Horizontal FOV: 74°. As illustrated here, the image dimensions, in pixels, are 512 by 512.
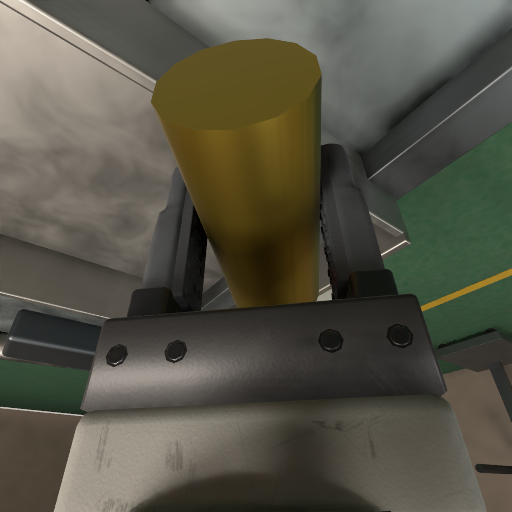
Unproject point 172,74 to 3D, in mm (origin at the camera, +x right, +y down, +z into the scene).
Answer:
(-21, -45, 84)

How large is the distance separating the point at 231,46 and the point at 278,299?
0.267 feet

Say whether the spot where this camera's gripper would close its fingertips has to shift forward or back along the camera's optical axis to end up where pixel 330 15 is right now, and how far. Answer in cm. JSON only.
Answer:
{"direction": "forward", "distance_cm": 7.5}

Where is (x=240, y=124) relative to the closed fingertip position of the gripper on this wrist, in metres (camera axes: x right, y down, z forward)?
(-0.004, 0.005, -0.059)

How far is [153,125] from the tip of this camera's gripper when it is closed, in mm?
159

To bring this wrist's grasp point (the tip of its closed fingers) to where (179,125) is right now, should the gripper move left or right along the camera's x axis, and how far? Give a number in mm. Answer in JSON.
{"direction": "left", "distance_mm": 17}

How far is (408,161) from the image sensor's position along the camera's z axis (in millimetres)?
252

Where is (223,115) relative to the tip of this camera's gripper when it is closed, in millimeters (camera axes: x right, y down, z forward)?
(-8, 2, -56)

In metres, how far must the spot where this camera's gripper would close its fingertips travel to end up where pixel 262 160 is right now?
0.053

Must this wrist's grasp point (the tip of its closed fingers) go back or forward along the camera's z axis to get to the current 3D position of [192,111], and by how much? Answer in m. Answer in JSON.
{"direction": "back", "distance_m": 0.054}

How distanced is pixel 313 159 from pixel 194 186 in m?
0.031

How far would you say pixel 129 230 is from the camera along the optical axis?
34.7 centimetres

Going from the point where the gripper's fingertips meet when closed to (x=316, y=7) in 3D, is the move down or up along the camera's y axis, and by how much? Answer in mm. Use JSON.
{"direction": "up", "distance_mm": 114}

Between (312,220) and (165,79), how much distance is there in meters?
0.055

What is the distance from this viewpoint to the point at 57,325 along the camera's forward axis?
51.2cm

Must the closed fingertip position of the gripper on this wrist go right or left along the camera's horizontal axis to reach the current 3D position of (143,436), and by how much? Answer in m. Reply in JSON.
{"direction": "left", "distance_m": 0.021}

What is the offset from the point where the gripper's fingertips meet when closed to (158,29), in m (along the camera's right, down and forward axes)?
(-0.055, -0.093, 0.059)

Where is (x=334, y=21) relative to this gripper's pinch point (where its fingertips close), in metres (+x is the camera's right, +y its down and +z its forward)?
(0.046, -0.110, 0.077)

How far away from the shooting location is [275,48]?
0.276 feet

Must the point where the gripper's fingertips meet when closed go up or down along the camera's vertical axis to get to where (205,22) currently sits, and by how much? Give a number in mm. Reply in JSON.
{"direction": "up", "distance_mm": 109}
